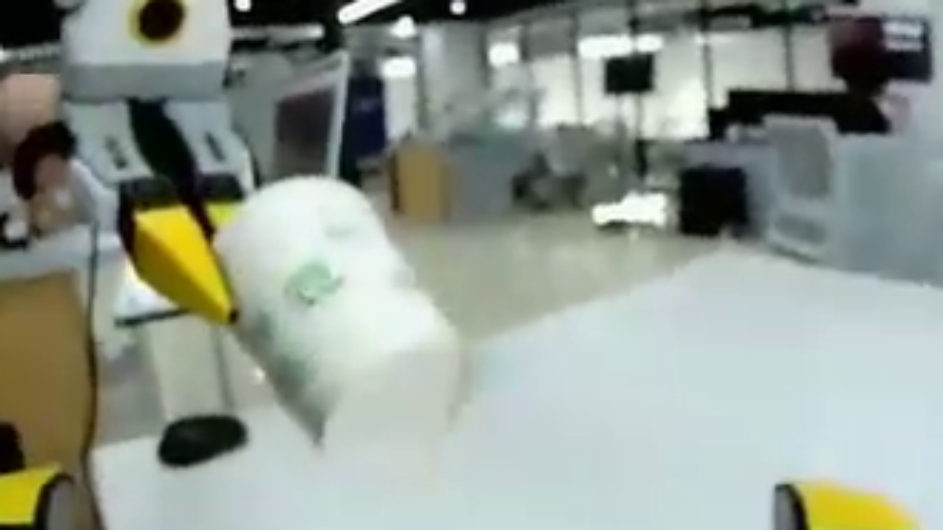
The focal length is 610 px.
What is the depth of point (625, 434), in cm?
54.3
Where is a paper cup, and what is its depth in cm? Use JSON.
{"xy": [363, 354], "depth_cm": 16.1}
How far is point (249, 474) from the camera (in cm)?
52.1
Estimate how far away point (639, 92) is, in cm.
459.1
